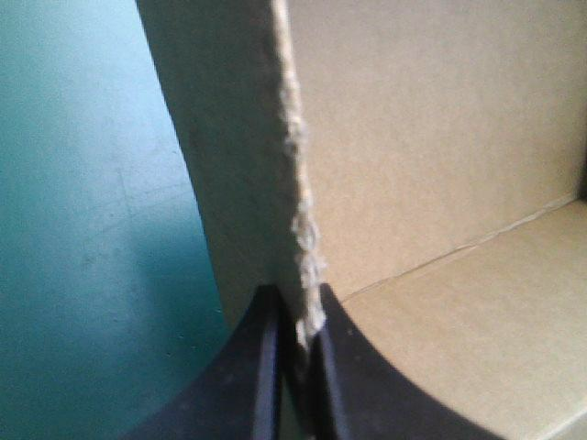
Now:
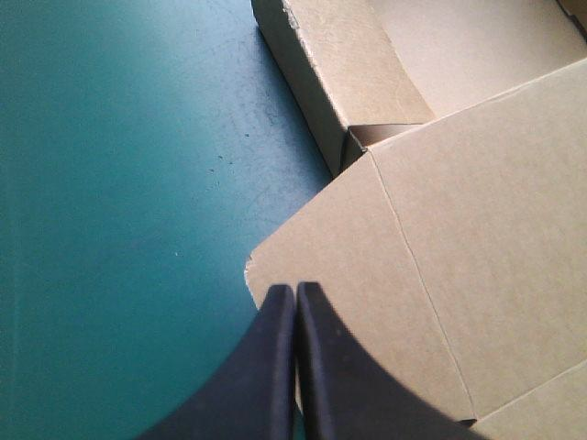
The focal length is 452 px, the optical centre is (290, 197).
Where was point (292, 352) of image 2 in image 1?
on the gripper
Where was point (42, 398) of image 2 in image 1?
out of view
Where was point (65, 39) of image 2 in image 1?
out of view
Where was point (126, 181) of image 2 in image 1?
[31, 355]
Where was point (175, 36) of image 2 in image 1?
[133, 156]
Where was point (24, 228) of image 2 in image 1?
out of view
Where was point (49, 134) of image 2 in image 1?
out of view
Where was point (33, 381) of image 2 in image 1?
out of view
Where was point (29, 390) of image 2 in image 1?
out of view
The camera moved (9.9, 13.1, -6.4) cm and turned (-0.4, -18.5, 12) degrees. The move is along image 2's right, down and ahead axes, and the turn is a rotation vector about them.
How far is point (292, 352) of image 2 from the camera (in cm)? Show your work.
Same point in image 1: it moves with the camera, so can't triangulate
Depth ≈ 9.3 cm
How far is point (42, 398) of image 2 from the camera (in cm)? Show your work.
Same point in image 1: out of view, so can't triangulate
Depth ≈ 33.0 cm
